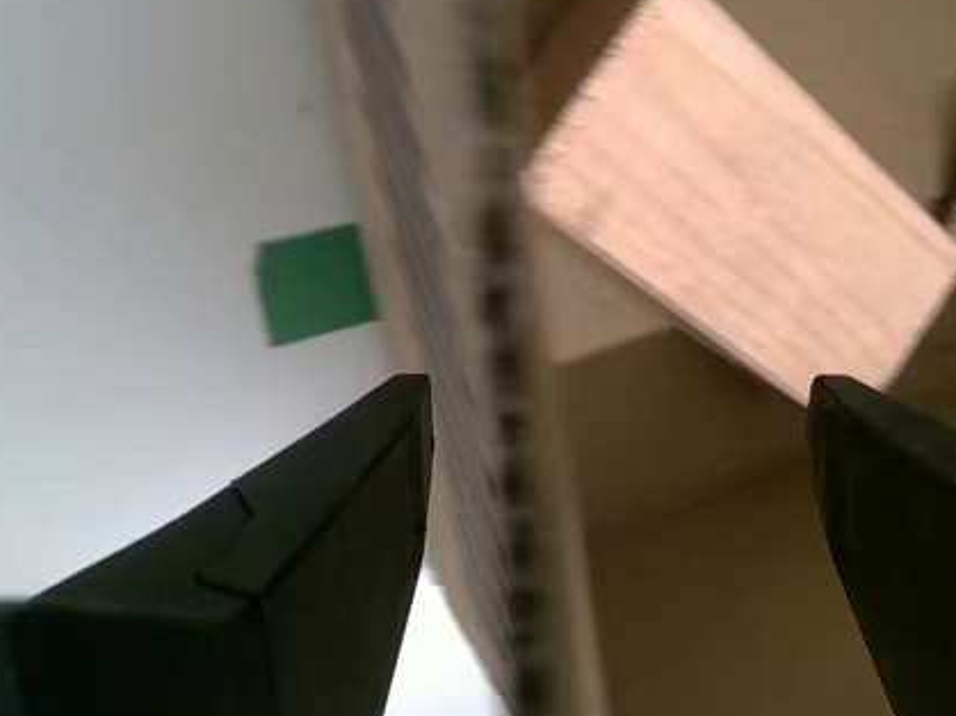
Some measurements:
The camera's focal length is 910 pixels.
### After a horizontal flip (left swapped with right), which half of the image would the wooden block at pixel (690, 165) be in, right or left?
left

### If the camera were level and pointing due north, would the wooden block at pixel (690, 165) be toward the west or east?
east

